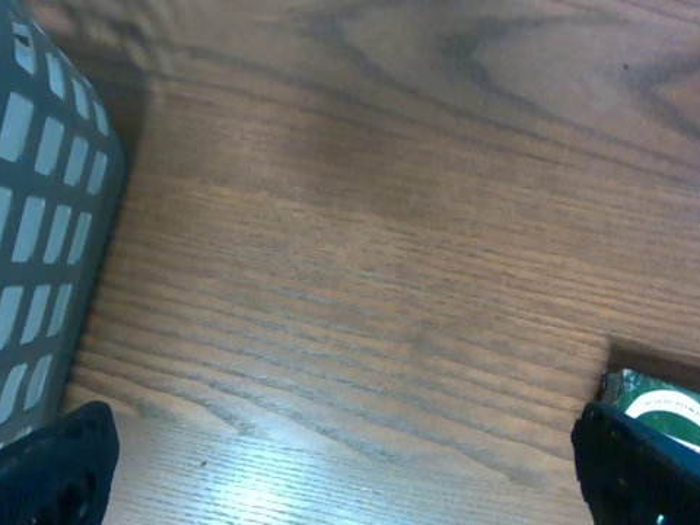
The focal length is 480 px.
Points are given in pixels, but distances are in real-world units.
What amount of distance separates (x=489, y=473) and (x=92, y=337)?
24.6 cm

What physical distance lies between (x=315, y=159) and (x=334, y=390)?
137mm

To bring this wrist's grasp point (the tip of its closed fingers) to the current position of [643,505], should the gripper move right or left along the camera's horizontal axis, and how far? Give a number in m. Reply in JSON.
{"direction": "right", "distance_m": 0.047}

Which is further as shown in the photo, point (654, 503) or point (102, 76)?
point (102, 76)

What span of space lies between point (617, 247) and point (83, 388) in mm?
328

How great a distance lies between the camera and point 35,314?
0.205 metres

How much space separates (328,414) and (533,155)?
196 mm

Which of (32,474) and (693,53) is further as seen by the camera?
(693,53)

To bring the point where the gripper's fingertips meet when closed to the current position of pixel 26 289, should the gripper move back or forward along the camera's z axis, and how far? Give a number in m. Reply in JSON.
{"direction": "forward", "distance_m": 0.097}

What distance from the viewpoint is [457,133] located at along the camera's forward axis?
0.287 meters

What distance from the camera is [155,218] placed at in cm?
28.2

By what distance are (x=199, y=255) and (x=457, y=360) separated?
0.540 feet

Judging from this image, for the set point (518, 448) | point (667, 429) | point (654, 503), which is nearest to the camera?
point (654, 503)

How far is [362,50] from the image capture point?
0.951 ft

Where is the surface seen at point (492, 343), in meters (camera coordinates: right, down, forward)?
(0.083, 0.047, 0.279)

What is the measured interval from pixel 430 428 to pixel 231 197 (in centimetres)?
18.0

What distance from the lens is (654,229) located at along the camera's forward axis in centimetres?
28.4

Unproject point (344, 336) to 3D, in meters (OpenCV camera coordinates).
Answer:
(-0.003, 0.043, 0.278)

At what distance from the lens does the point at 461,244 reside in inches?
11.11

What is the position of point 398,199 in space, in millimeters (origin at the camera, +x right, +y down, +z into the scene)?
(29, -38, 284)

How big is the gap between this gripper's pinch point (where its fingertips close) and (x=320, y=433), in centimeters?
19.2

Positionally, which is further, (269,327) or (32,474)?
(269,327)

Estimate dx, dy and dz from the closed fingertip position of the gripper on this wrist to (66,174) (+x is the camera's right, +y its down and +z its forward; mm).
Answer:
(-121, -72, 107)

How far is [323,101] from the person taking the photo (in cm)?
28.8

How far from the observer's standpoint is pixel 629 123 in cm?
28.8

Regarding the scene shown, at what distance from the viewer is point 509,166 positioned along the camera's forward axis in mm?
286

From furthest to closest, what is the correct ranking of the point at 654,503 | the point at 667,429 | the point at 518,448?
the point at 518,448
the point at 667,429
the point at 654,503
